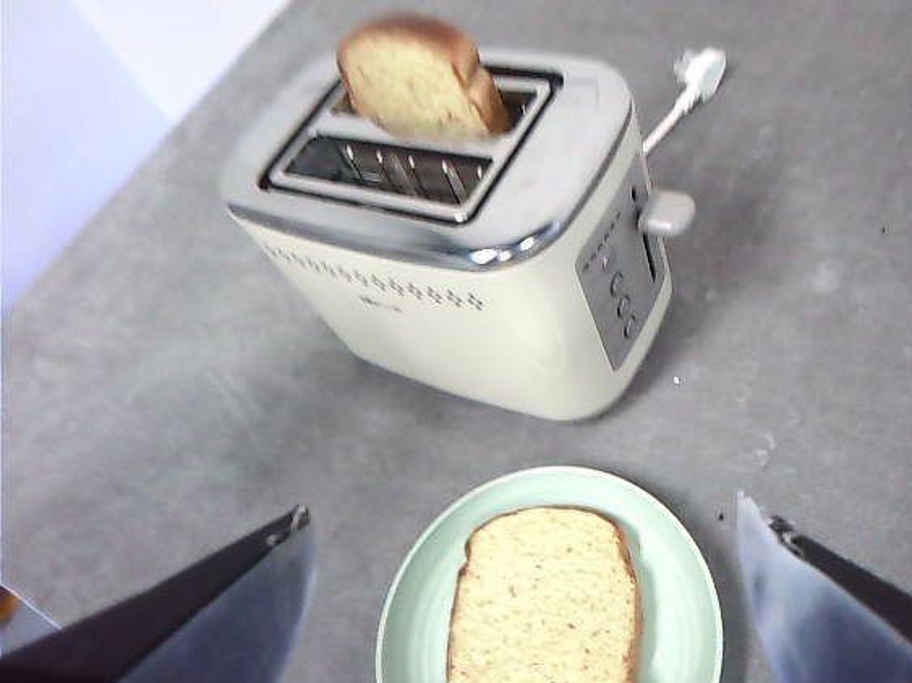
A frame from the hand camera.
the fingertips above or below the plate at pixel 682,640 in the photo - Above.
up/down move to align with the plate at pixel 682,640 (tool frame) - Down: 204mm.
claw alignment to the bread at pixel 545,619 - Right: 8mm / down: 201mm.
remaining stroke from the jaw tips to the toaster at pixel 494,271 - 246mm.
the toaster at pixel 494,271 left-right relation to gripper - Left.
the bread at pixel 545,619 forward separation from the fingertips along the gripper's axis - 224mm.
